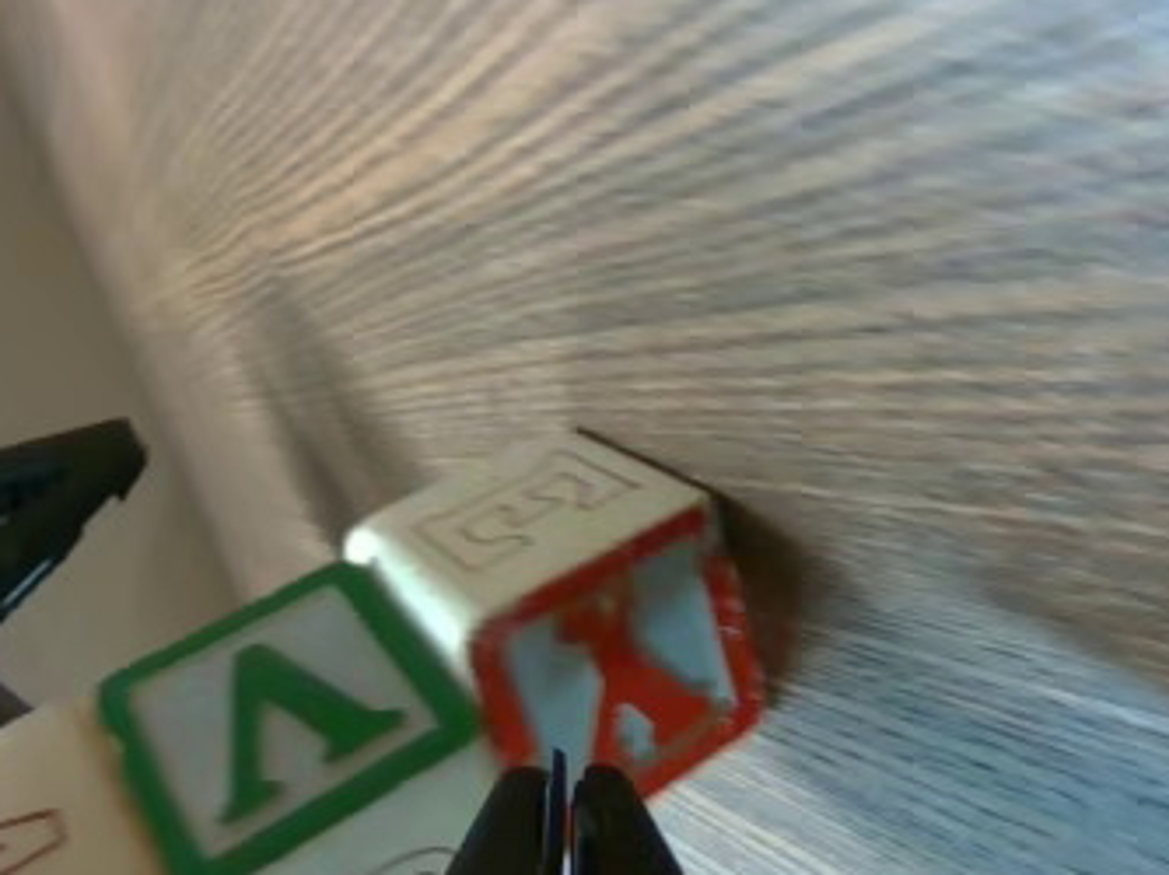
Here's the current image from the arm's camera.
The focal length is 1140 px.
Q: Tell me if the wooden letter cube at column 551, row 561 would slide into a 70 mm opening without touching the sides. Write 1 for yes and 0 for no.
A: 1
